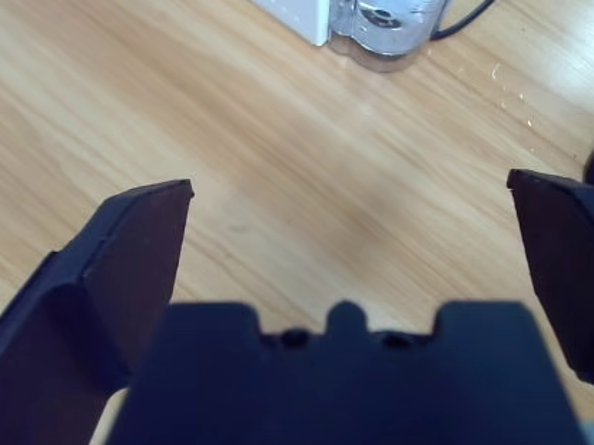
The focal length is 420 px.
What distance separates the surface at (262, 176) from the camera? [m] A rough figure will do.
about 0.32 m

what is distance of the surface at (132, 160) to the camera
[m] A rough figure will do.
about 0.32 m

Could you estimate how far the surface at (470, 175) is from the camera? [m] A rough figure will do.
about 0.32 m

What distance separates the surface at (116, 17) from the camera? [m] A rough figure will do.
about 0.35 m

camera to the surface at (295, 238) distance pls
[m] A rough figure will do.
about 0.31 m

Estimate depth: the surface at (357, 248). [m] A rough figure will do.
about 0.31 m

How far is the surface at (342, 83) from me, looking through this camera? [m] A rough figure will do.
about 0.33 m

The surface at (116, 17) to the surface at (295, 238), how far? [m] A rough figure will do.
about 0.23 m

